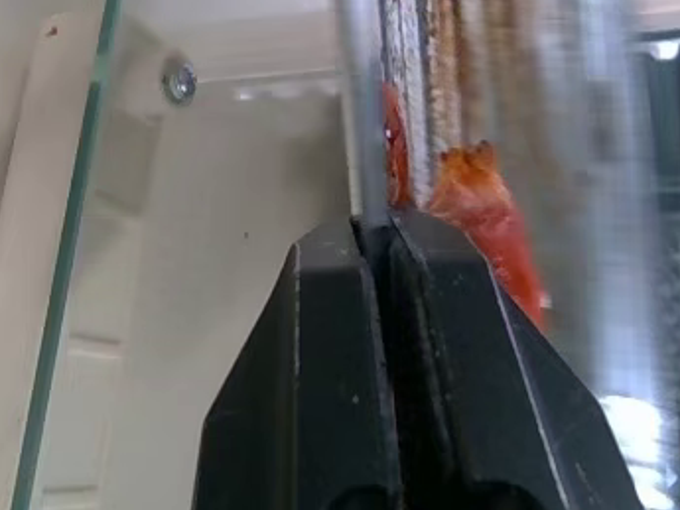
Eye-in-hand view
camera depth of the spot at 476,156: 12.1 cm
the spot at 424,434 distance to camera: 6.6 cm
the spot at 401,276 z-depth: 7.7 cm
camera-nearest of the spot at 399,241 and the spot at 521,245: The spot at 399,241
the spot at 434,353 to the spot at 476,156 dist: 6.0 cm
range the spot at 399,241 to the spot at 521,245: 3.7 cm
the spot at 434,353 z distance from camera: 6.7 cm
